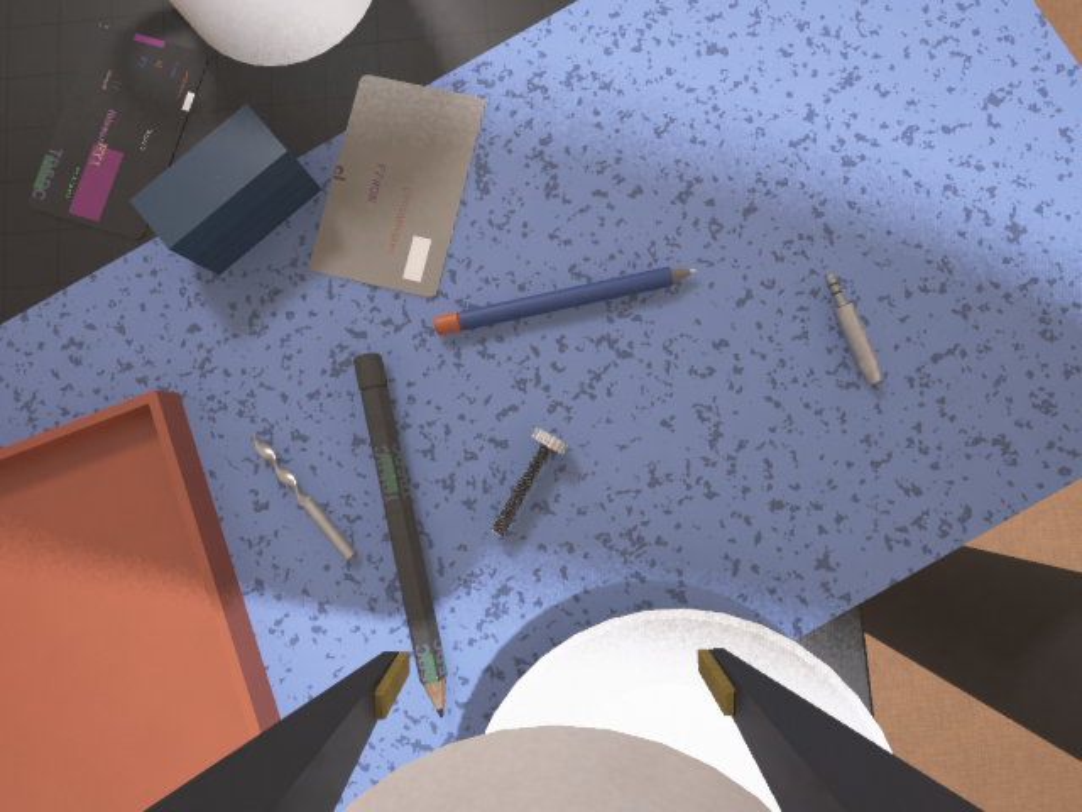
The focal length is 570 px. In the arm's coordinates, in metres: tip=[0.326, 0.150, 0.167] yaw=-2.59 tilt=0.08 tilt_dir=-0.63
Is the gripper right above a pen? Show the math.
Pen: pixel (560, 300)
Going straight down, the gripper lands at: (558, 582)
Error right in the picture ≈ 0.003 m
Error up in the picture ≈ 0.108 m
Picture right, in the arm's axes = (cos(yaw), sin(yaw)) = (cos(-2.59), sin(-2.59)) = (-0.852, -0.524)
Picture up, in the arm's axes = (-sin(yaw), cos(yaw)) = (0.524, -0.852)
Move = error right × picture right + error up × picture up = 0.003 × (-0.852, -0.524) + 0.108 × (0.524, -0.852) = (0.054, -0.094) m
New position = tip + move = (0.326, 0.150) + (0.054, -0.094) = (0.380, 0.056) m
Distance to move = √(0.054² + (-0.094)²) = 0.108 m
Lined up (within 0.02 m)? 0.108 ≥ 0.02, so no
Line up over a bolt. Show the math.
Bolt: pixel (528, 479)
Going straight down, the gripper lands at: (558, 582)
Error right in the picture ≈ -0.011 m
Error up in the picture ≈ 0.040 m
Picture right, in the arm's axes = (cos(yaw), sin(yaw)) = (cos(-2.59), sin(-2.59)) = (-0.852, -0.524)
Picture up, in the arm's axes = (-sin(yaw), cos(yaw)) = (0.524, -0.852)
Move = error right × picture right + error up × picture up = -0.011 × (-0.852, -0.524) + 0.040 × (0.524, -0.852) = (0.030, -0.028) m
New position = tip + move = (0.326, 0.150) + (0.030, -0.028) = (0.356, 0.122) m
Distance to move = √(0.030² + (-0.028)²) = 0.041 m
Already lined up (within 0.02 m)? 0.041 ≥ 0.02, so no
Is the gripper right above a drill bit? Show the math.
Drill bit: pixel (306, 501)
Going straight down, the gripper lands at: (558, 582)
Error right in the picture ≈ -0.096 m
Error up in the picture ≈ 0.032 m
Picture right, in the arm's axes = (cos(yaw), sin(yaw)) = (cos(-2.59), sin(-2.59)) = (-0.852, -0.524)
Picture up, in the arm's axes = (-sin(yaw), cos(yaw)) = (0.524, -0.852)
Move = error right × picture right + error up × picture up = -0.096 × (-0.852, -0.524) + 0.032 × (0.524, -0.852) = (0.099, 0.023) m
New position = tip + move = (0.326, 0.150) + (0.099, 0.023) = (0.425, 0.173) m
Distance to move = √(0.099² + 0.023²) = 0.102 m
Lined up (within 0.02 m)? 0.102 ≥ 0.02, so no
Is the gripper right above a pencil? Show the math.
Pencil: pixel (403, 526)
Going straight down, the gripper lands at: (558, 582)
Error right in the picture ≈ -0.058 m
Error up in the picture ≈ 0.023 m
Picture right, in the arm's axes = (cos(yaw), sin(yaw)) = (cos(-2.59), sin(-2.59)) = (-0.852, -0.524)
Picture up, in the arm's axes = (-sin(yaw), cos(yaw)) = (0.524, -0.852)
Move = error right × picture right + error up × picture up = -0.058 × (-0.852, -0.524) + 0.023 × (0.524, -0.852) = (0.061, 0.011) m
New position = tip + move = (0.326, 0.150) + (0.061, 0.011) = (0.387, 0.161) m
Distance to move = √(0.061² + 0.011²) = 0.062 m
Lined up (within 0.02 m)? 0.062 ≥ 0.02, so no
